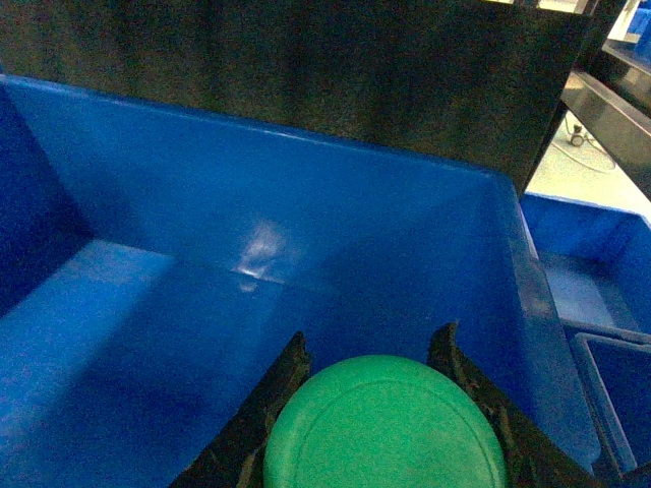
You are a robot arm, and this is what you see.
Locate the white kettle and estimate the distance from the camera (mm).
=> I don't see any white kettle in this image.
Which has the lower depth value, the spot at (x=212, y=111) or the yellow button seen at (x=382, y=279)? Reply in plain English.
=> This photo doesn't show any yellow button.
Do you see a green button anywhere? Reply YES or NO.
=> YES
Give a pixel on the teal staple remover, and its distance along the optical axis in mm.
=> I'd need a view that shows the teal staple remover, and this one doesn't.
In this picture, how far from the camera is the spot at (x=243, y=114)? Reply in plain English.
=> It's 337 millimeters away.
